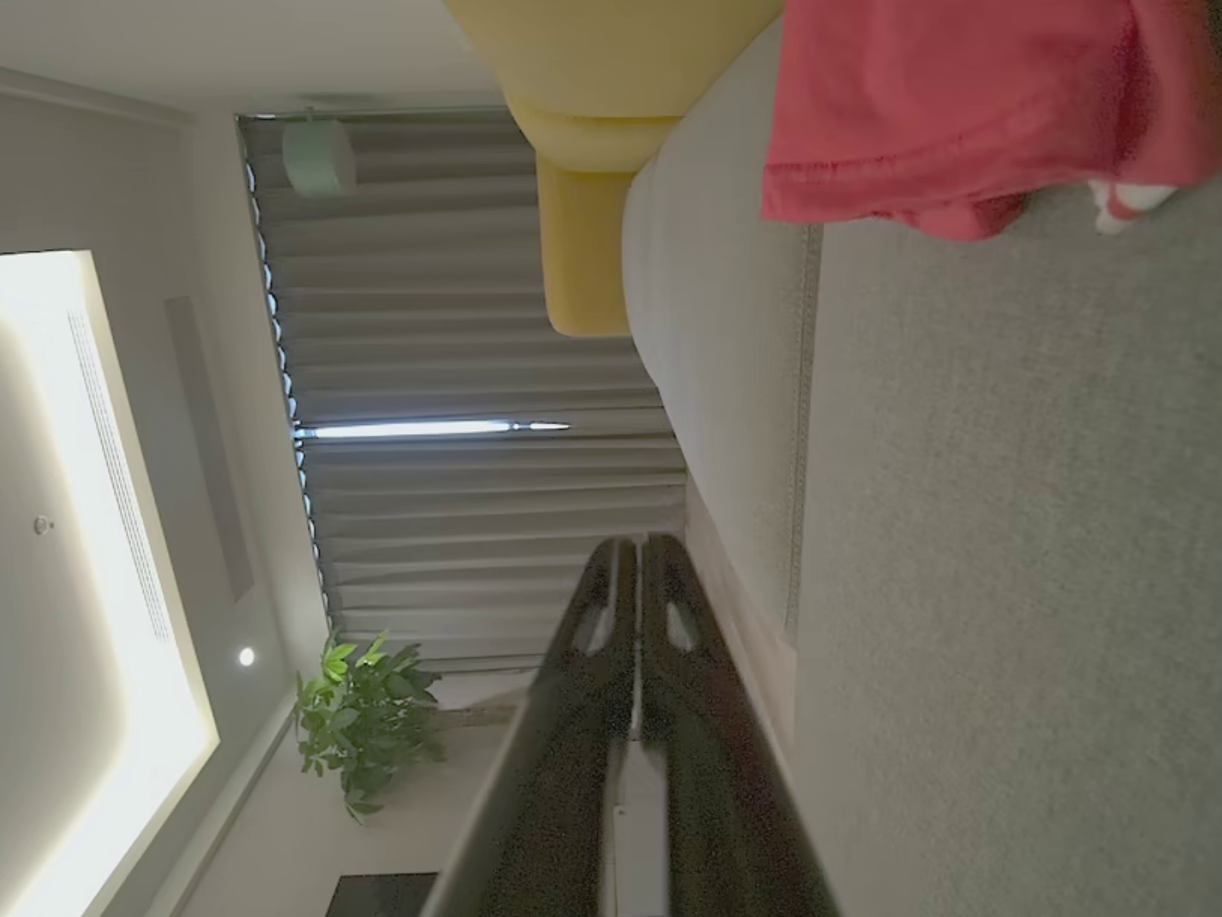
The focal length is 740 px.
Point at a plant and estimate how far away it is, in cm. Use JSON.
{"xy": [367, 701], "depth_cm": 336.7}
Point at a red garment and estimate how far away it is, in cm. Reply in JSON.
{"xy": [1001, 69], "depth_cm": 14.2}
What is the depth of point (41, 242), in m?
2.461
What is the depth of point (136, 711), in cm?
310.8
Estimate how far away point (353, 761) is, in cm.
337.8
